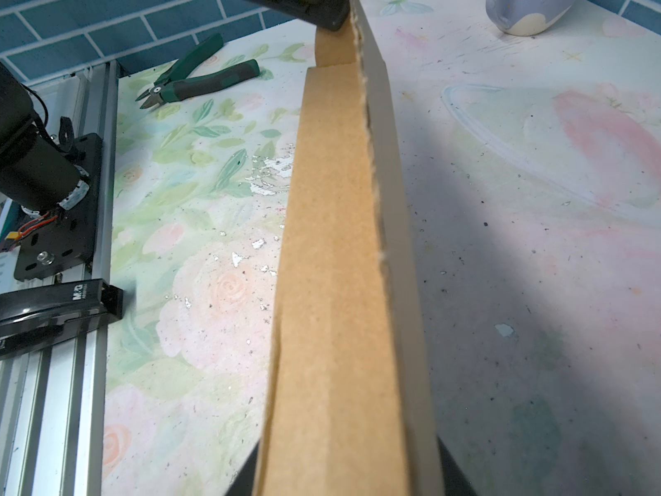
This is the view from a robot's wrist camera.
Prompt: Quick sanity check: the surface at (540,458) more than 0.1 m out from the camera? Return a boolean.
Response: True

Prompt: Which is closer to the camera if you compare the surface at (563,419) and the surface at (177,196)?
Response: The surface at (563,419) is nearer.

Prompt: Give me the depth of the surface at (261,142).
Response: That's 0.356 m.

Prompt: Please tell me whether the surface at (89,478) or the surface at (272,61) is farther from the camera.
Response: The surface at (272,61), by depth.

Prompt: Distance of the surface at (420,140) relative to the surface at (89,478)?
Response: Around 0.401 m, point to point.

Prompt: Tell me the distance from the viewpoint to the surface at (420,140).
Response: Maybe 0.319 m.

